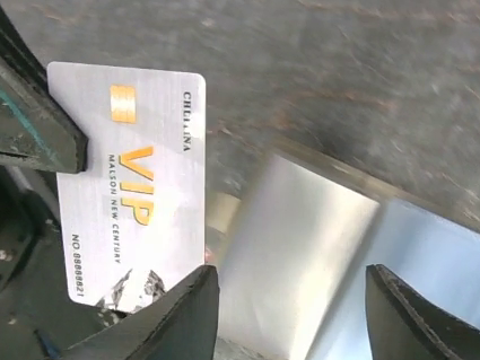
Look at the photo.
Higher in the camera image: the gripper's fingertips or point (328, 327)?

the gripper's fingertips

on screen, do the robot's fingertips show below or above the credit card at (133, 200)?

below

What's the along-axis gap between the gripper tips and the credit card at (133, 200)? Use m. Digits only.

0.025

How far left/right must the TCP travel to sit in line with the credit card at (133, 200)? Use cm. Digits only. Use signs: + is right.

-5.2

